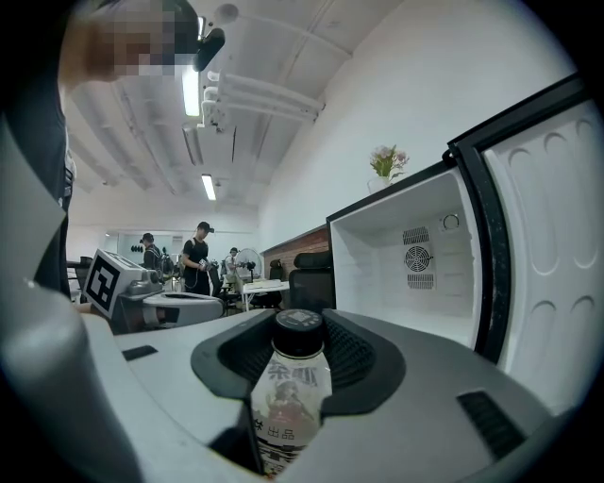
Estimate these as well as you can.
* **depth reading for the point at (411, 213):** 345 mm
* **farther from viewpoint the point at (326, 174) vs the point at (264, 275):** The point at (264, 275)
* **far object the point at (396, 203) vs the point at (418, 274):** The point at (418, 274)
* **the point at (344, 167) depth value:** 1105 mm
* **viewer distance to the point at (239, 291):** 3251 mm
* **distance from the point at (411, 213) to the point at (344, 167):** 938 mm
